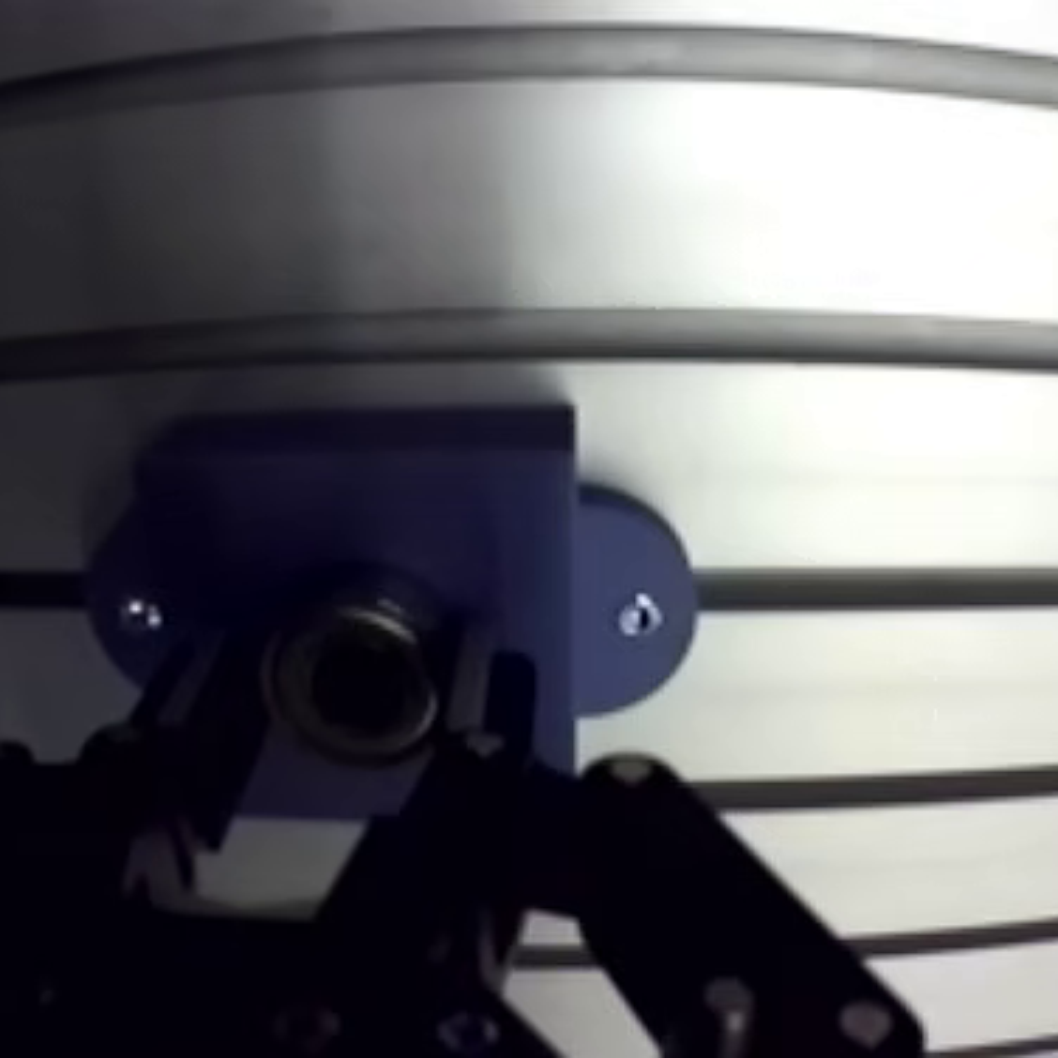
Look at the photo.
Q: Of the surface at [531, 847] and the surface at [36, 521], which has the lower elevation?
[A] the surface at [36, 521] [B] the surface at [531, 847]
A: A
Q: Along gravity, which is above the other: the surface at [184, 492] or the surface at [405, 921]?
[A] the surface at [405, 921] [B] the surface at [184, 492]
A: A
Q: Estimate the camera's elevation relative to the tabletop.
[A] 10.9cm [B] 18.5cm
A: B
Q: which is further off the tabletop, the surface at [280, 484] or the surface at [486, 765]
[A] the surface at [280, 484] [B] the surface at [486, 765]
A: B
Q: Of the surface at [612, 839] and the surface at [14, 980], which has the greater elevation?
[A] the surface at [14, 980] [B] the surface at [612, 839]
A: A
